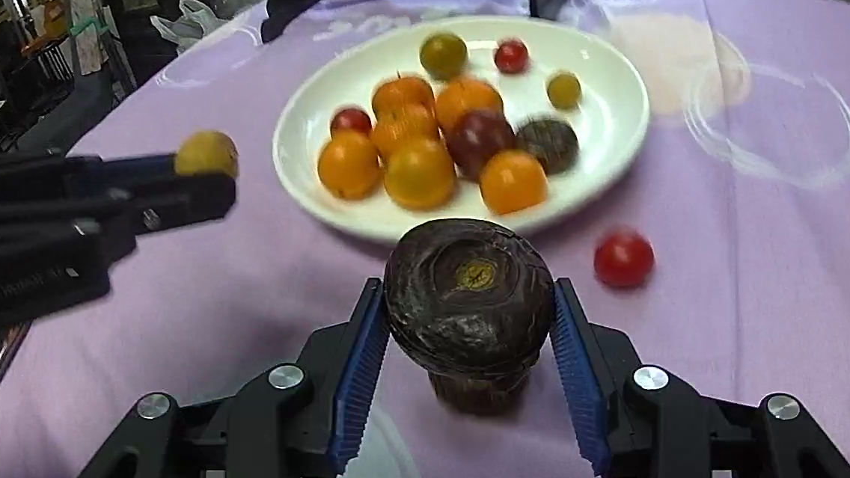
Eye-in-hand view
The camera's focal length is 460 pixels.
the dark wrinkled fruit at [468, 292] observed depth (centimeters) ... 10.7
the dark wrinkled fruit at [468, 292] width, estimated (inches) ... 1.7
